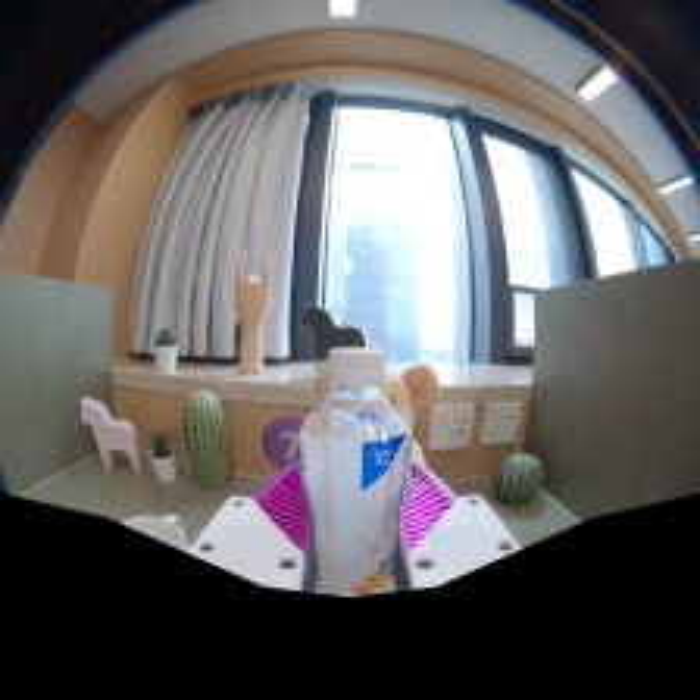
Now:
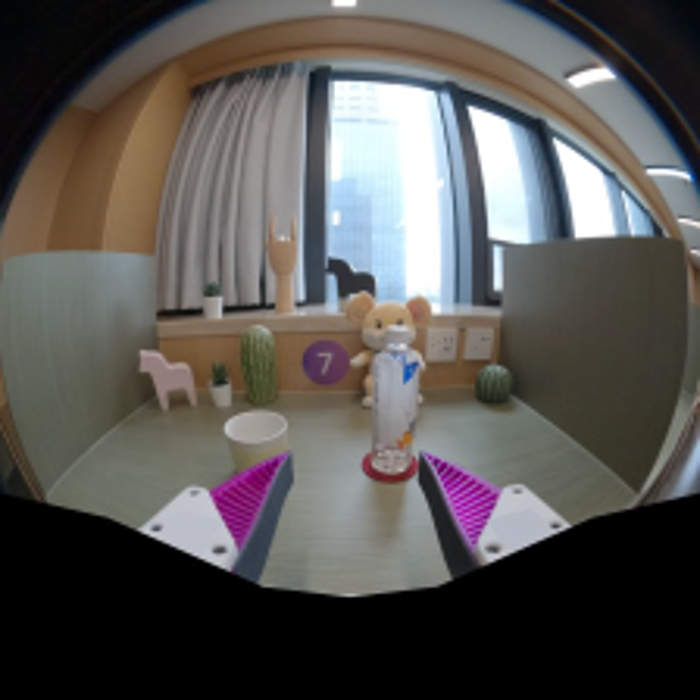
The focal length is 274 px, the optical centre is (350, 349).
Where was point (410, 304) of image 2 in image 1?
[407, 375]
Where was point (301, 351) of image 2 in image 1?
[261, 427]
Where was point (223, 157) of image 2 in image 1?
[209, 185]
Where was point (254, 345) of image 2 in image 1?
[195, 415]
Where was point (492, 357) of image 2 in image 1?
[517, 441]
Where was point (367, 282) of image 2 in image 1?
[354, 338]
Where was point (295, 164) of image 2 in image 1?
[286, 195]
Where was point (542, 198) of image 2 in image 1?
[563, 237]
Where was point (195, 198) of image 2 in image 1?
[174, 229]
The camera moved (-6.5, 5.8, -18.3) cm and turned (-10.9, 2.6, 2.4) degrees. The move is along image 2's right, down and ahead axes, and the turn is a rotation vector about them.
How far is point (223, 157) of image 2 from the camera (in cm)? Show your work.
In image 1: (209, 185)
Lens distortion: too large to triangulate
Depth ≈ 78.9 cm
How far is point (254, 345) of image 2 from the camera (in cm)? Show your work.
In image 1: (195, 415)
Lens distortion: too large to triangulate
Depth ≈ 58.7 cm
